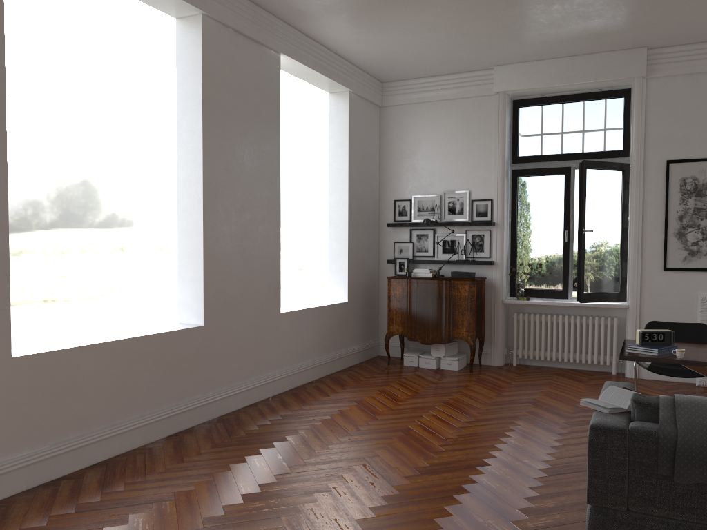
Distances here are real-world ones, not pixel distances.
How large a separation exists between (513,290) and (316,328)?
2.88m

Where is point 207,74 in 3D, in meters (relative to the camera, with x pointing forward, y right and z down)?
(5.50, -1.31, -1.84)

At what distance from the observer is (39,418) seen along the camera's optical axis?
4070 mm

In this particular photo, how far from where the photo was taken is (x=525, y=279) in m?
8.39

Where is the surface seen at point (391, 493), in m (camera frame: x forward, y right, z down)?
(3.95, 0.24, 1.39)

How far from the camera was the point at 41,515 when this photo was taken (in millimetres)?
3610

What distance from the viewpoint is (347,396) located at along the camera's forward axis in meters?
6.55

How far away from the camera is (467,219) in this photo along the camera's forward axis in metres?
8.39

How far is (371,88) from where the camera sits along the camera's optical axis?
8526 mm

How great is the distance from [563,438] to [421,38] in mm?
4610

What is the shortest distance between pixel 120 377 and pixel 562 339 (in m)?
5.70

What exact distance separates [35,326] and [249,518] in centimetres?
1388

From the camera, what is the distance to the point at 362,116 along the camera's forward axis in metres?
8.43

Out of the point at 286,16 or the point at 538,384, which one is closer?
the point at 286,16

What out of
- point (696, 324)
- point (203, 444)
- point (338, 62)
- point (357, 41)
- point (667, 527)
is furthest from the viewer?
point (338, 62)

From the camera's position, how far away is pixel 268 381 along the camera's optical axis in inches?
255

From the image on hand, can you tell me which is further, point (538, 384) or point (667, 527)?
point (538, 384)

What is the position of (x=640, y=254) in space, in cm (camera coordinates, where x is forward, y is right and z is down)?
(747, 350, -29)

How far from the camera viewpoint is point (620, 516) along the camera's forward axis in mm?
3243

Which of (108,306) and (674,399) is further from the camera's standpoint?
(108,306)

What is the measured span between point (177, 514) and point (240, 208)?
10.3 ft

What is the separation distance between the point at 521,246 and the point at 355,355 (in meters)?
2.72

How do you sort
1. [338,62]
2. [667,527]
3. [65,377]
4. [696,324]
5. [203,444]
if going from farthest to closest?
[338,62] > [696,324] > [203,444] > [65,377] > [667,527]
